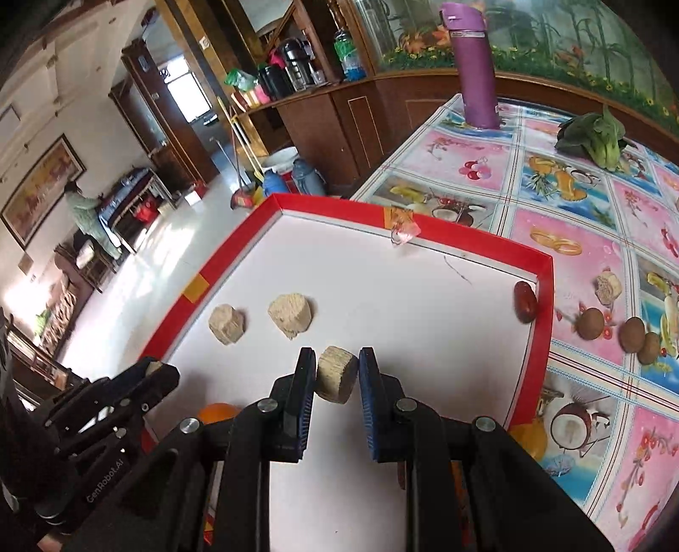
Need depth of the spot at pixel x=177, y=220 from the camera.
261.9 cm
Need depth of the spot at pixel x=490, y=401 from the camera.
12.1 cm
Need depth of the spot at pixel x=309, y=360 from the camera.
11.0 cm
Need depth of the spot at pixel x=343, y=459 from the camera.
12.5 cm
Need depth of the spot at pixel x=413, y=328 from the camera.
16.3 cm
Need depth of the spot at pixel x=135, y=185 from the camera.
240.3 cm
